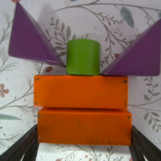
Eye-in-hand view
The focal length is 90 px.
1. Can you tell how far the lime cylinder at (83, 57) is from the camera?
8.2 cm
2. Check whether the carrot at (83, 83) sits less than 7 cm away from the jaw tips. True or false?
true
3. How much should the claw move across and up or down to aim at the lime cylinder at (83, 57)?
0.1 cm to the left and 6.8 cm up
